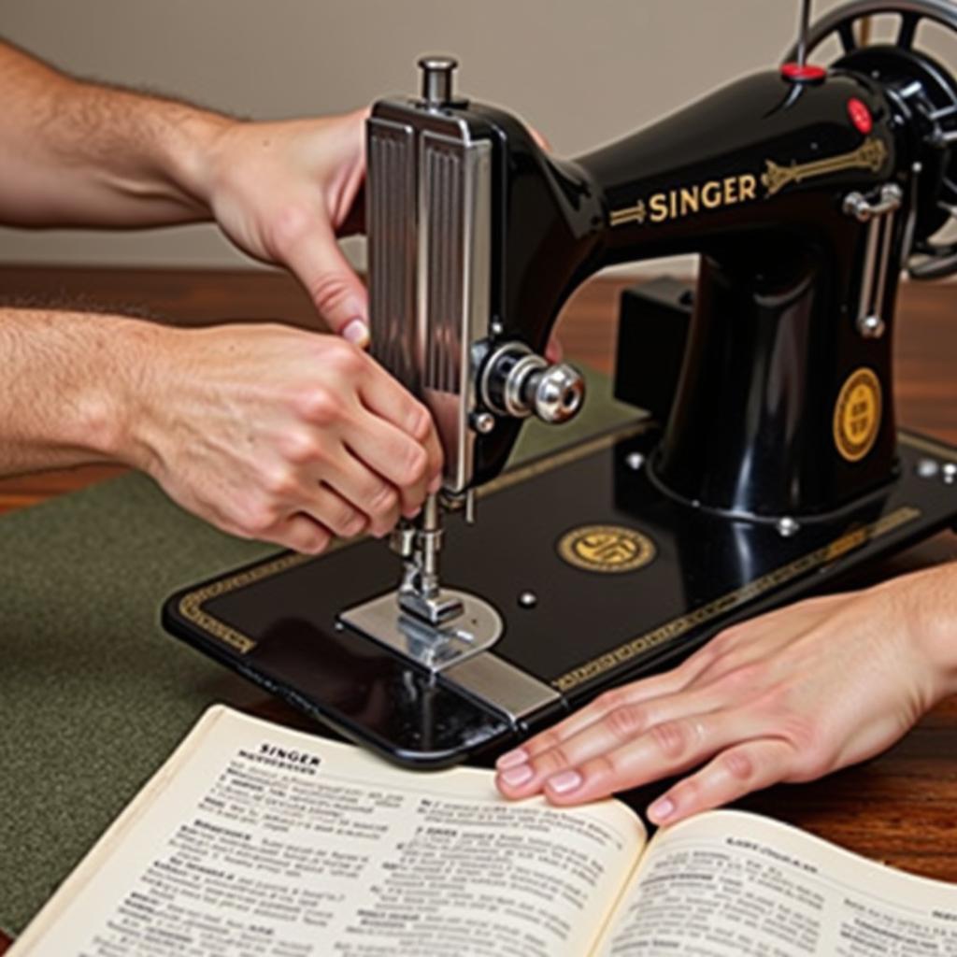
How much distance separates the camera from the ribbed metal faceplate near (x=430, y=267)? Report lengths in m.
About 0.870 m from the camera.
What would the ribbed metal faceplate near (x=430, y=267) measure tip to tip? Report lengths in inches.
4.9 in end to end.
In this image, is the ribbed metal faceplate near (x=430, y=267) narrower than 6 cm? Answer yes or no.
Yes.
